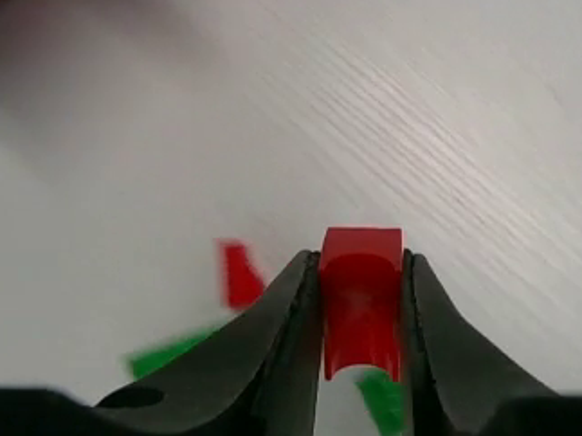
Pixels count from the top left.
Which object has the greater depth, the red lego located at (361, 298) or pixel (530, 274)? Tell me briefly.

Pixel (530, 274) is deeper.

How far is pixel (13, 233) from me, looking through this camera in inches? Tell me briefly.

It's roughly 15.0 inches from the lens.

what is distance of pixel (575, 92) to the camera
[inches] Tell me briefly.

It's roughly 12.8 inches from the lens.

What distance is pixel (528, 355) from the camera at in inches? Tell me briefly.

Maybe 12.7 inches.

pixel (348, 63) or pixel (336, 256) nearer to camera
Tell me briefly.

It's pixel (336, 256).

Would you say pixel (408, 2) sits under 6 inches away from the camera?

no

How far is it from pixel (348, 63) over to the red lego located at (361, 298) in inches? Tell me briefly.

roughly 9.2 inches

